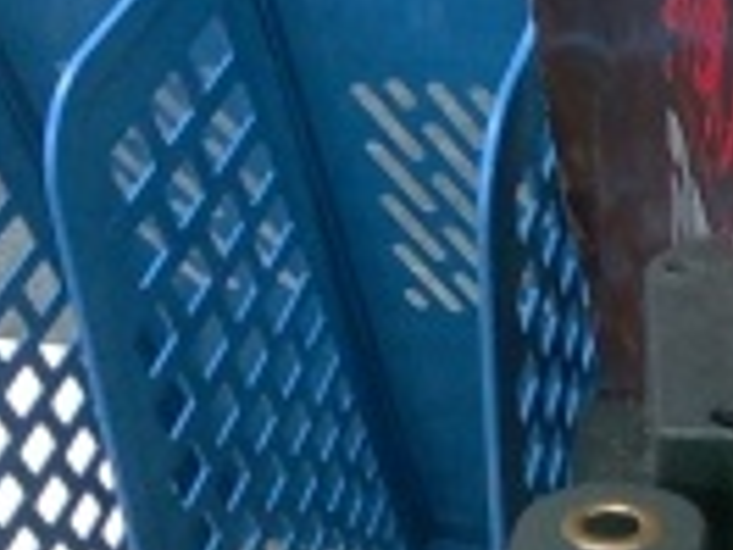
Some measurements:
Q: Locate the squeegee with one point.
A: I'd need a view that shows the squeegee, and this one doesn't.
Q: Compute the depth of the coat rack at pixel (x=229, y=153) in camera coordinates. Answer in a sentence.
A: I'd need a view that shows the coat rack, and this one doesn't.
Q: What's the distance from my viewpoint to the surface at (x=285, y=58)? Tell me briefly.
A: Roughly 310 mm.
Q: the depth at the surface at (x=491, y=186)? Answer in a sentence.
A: It's 208 mm away.
